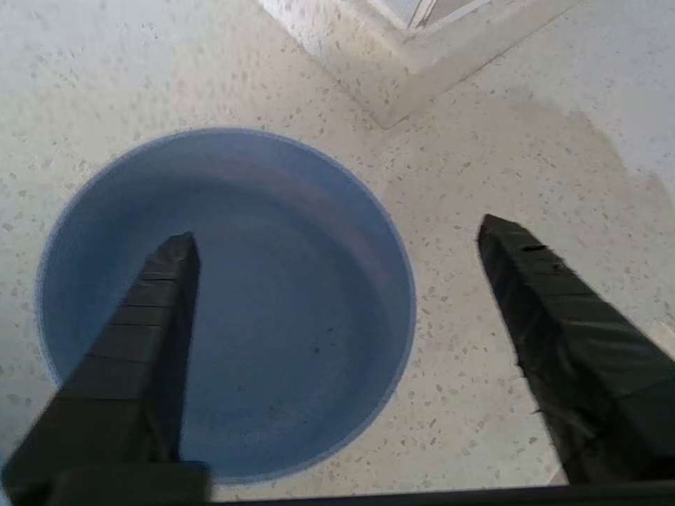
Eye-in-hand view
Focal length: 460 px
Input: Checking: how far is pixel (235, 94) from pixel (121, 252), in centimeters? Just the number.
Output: 10.2
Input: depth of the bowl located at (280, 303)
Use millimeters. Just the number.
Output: 182
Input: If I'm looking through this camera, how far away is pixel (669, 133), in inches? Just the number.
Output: 12.5
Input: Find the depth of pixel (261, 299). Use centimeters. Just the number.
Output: 18.2
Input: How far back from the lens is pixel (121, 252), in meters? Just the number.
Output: 0.169
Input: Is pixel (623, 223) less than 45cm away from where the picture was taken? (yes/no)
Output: yes
